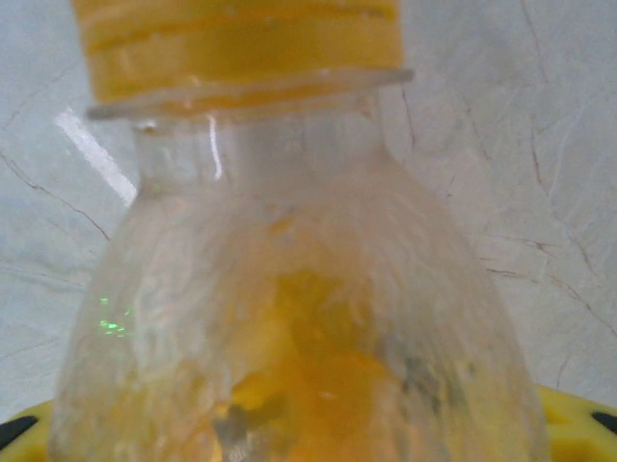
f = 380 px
**Question:** Between the point at x=596, y=371 and the point at x=440, y=61, what's closest to the camera? Return JSON.
**Answer:** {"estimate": "point at x=440, y=61"}

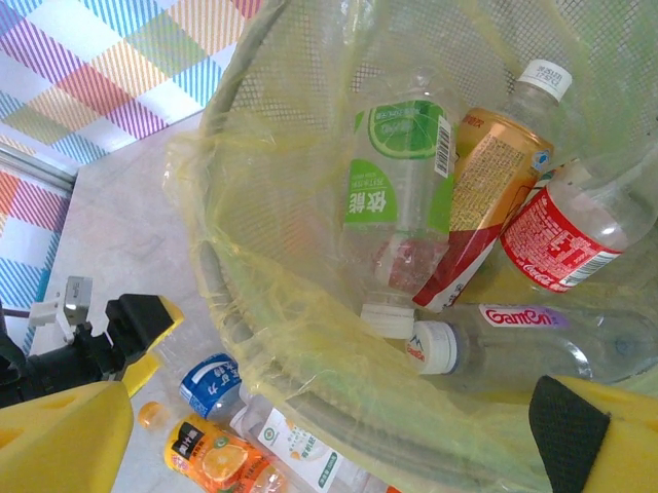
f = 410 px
**Question:** Between the point at x=100, y=379 and the point at x=439, y=235, what's closest to the camera? Return JSON.
**Answer:** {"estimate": "point at x=439, y=235"}

